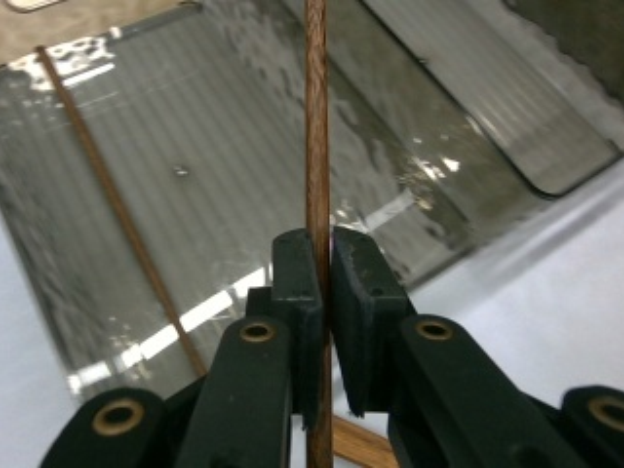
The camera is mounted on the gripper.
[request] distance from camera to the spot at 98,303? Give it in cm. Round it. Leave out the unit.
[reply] 21
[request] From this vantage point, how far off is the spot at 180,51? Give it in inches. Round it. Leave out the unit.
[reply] 11
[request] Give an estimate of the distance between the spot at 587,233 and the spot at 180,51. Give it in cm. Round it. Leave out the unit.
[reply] 29
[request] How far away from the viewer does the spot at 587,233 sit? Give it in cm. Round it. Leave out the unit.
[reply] 27
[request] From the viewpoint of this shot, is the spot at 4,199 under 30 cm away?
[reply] Yes.
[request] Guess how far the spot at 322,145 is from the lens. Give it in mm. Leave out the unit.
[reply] 94
